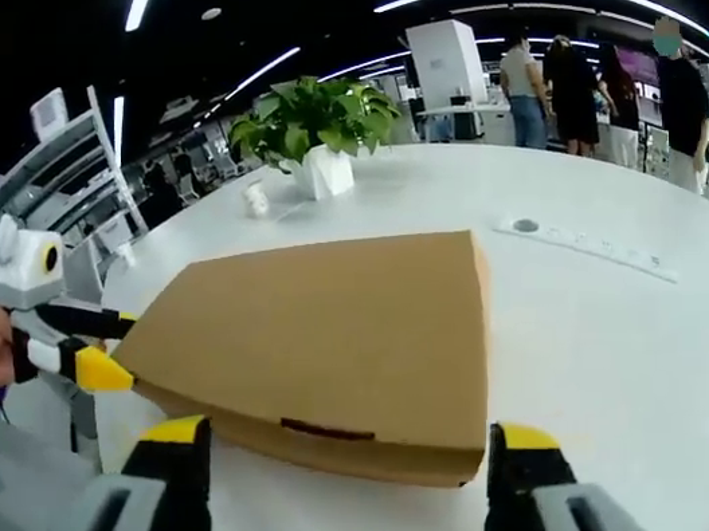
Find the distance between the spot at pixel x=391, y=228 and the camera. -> 17.1 in, roughly.
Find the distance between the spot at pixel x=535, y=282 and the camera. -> 10.1 in, roughly.
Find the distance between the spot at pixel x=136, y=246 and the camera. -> 42.6 in, roughly.
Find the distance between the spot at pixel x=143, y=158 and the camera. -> 177.6 in, roughly.
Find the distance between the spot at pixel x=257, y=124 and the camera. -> 22.0 in, roughly.
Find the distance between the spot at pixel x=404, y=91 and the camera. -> 200.7 in, roughly.
